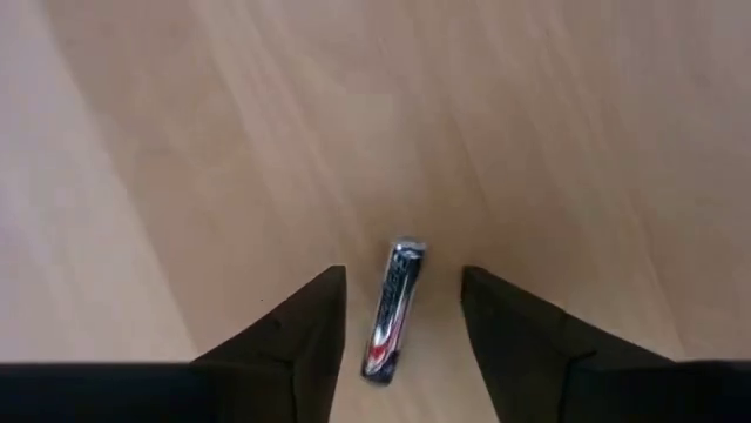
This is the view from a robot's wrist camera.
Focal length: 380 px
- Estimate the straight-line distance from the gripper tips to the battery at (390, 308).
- 0.011 meters
